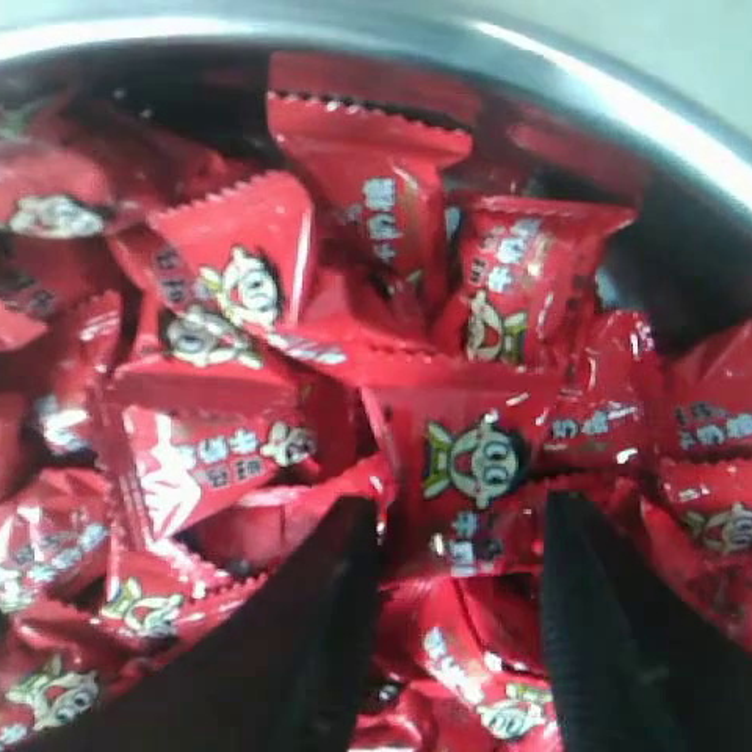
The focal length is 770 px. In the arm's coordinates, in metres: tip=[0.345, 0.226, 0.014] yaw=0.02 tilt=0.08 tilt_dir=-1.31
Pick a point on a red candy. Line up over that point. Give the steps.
Red candy: pixel (533, 251)
Going straight down, the gripper lands at: (461, 548)
Offset right in the picture ≈ 0.011 m
Offset up in the picture ≈ 0.043 m
Picture right, in the arm's axes = (cos(yaw), sin(yaw)) = (cos(0.02), sin(0.02)) = (1.000, 0.020)
Picture up, in the arm's axes = (-sin(yaw), cos(yaw)) = (-0.020, 1.000)
Move = offset right × picture right + offset up × picture up = 0.011 × (1.000, 0.020) + 0.043 × (-0.020, 1.000) = (0.010, 0.043) m
Goal = tip + move = (0.345, 0.226) + (0.010, 0.043) = (0.355, 0.269) m
Distance to move = √(0.010² + 0.043²) = 0.044 m
Lined up before the move (within 0.02 m)? 0.044 ≥ 0.02, so no
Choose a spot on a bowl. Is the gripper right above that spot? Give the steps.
Bowl: pixel (730, 242)
Going straight down, the gripper lands at: (461, 548)
Offset right in the picture ≈ 0.036 m
Offset up in the picture ≈ 0.047 m
Picture right, in the arm's axes = (cos(yaw), sin(yaw)) = (cos(0.02), sin(0.02)) = (1.000, 0.020)
Picture up, in the arm's axes = (-sin(yaw), cos(yaw)) = (-0.020, 1.000)
Move = offset right × picture right + offset up × picture up = 0.036 × (1.000, 0.020) + 0.047 × (-0.020, 1.000) = (0.035, 0.048) m
Goal = tip + move = (0.345, 0.226) + (0.035, 0.048) = (0.380, 0.274) m
Distance to move = √(0.035² + 0.048²) = 0.059 m
Lined up (within 0.02 m)? 0.059 ≥ 0.02, so no
